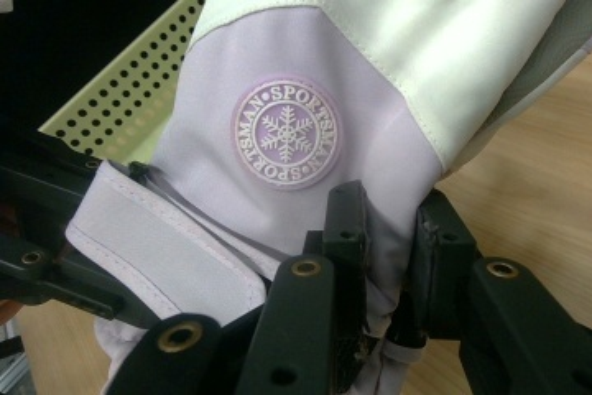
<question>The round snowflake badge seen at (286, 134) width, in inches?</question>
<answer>1.0 inches</answer>
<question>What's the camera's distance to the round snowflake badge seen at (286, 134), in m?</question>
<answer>0.091 meters</answer>
